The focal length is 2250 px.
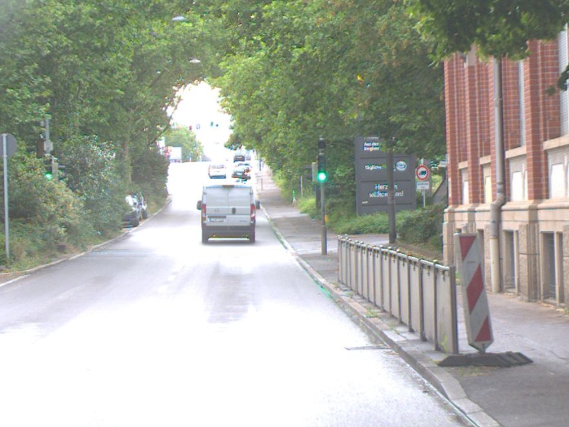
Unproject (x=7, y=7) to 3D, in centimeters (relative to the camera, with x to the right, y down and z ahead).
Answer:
(-658, -485, 5336)

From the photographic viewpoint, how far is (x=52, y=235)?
57773 mm

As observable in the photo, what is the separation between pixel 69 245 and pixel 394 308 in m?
32.5

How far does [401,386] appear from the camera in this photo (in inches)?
801

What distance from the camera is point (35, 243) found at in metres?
53.0

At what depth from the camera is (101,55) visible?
72.0 meters

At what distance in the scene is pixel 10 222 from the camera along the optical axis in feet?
191

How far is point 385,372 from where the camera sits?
865 inches

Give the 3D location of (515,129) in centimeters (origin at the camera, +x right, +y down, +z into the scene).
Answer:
(375, -135, 3653)

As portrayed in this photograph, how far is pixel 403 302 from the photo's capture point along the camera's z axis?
31.6 metres

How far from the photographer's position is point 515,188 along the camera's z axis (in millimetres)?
36824

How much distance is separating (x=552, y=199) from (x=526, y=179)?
4.02m

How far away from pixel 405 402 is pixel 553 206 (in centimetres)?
1350

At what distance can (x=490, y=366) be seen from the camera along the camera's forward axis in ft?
68.8

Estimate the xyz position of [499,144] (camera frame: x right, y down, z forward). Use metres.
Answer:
(3.85, -1.23, 40.25)
